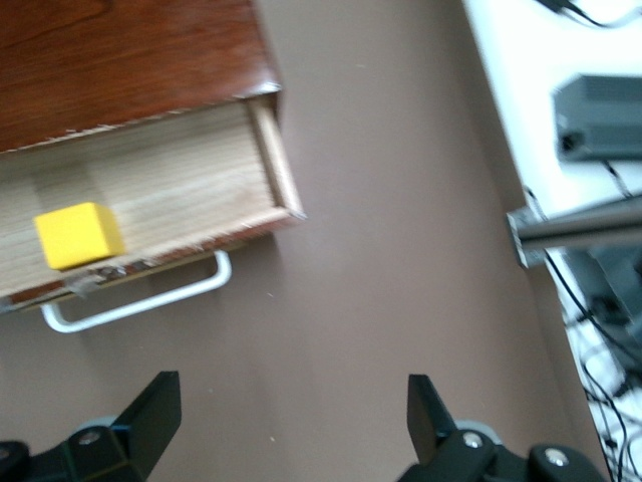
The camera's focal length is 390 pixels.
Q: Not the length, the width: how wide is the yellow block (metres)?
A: 0.067 metres
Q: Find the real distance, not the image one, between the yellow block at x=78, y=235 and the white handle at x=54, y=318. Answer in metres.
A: 0.112 metres
